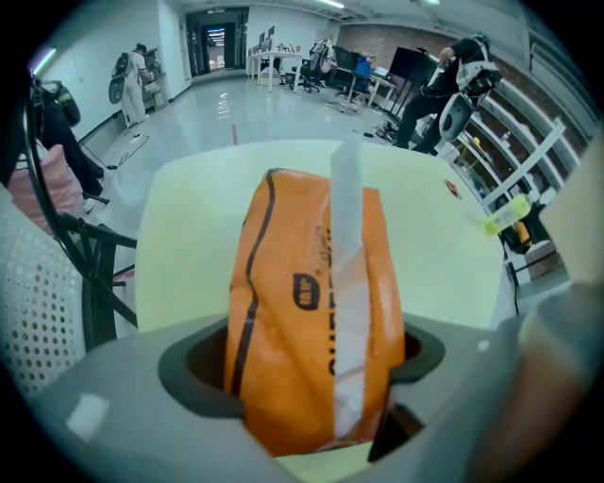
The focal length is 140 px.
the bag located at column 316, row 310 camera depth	56 mm
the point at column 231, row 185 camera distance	160 mm
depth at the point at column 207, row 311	100 mm
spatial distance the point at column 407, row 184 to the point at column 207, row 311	367 mm
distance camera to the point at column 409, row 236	180 mm
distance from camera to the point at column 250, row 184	166 mm
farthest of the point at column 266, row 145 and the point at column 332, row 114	The point at column 332, row 114
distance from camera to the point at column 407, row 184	242 mm
